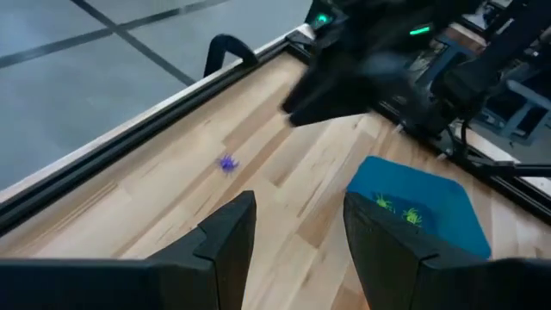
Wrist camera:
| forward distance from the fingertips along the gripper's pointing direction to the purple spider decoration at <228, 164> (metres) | 0.282 |
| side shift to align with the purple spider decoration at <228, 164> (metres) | left by 0.082 |
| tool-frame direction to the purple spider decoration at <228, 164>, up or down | down |
